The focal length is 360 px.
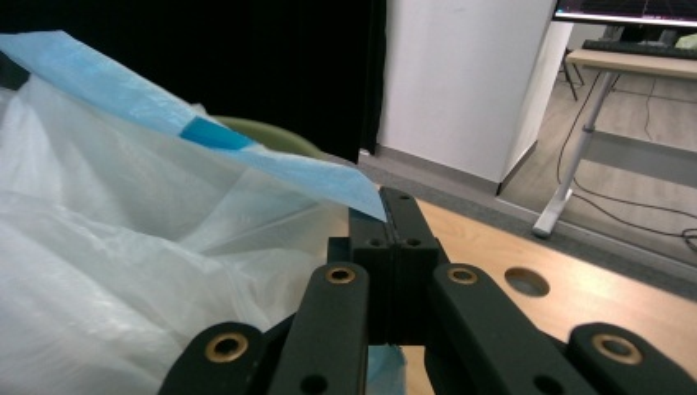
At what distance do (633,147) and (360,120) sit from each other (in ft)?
3.724

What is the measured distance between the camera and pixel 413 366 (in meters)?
0.318

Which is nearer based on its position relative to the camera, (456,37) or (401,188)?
(456,37)

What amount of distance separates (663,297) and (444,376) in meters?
0.484

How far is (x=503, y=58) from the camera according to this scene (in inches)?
61.06

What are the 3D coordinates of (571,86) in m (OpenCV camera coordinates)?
(2.311, -1.142, 3.672)

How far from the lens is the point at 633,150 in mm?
1471

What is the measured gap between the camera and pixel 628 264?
138.4 cm

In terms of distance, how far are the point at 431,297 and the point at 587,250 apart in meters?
1.689

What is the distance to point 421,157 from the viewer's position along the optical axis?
1977 mm

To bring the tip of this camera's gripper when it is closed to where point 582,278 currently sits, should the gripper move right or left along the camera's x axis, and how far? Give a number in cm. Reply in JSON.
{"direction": "right", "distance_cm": 27.1}

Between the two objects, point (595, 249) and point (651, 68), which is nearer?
point (651, 68)

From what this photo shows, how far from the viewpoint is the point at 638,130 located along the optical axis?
2.539 meters

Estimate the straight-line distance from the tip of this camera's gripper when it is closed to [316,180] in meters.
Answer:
0.025

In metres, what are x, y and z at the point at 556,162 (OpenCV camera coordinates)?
(1.240, -0.207, 2.114)

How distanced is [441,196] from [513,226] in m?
0.375

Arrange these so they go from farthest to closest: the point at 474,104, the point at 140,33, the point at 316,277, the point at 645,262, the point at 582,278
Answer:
the point at 474,104 → the point at 645,262 → the point at 140,33 → the point at 582,278 → the point at 316,277

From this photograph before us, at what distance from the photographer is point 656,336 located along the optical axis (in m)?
0.355

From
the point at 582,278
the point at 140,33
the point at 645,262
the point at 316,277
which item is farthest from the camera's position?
the point at 645,262

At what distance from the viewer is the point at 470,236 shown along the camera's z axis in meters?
0.487

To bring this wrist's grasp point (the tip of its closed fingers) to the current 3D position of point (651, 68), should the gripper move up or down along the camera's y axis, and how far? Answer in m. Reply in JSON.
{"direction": "up", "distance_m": 0.403}

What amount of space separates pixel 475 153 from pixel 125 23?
1532 mm

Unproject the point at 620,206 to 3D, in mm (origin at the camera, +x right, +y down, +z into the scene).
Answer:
(1344, 47, 1748)

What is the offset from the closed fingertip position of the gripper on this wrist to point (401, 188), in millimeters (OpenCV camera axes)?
(275, -51, 1768)

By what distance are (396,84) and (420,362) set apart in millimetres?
1724

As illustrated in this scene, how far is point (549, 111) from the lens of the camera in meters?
2.970
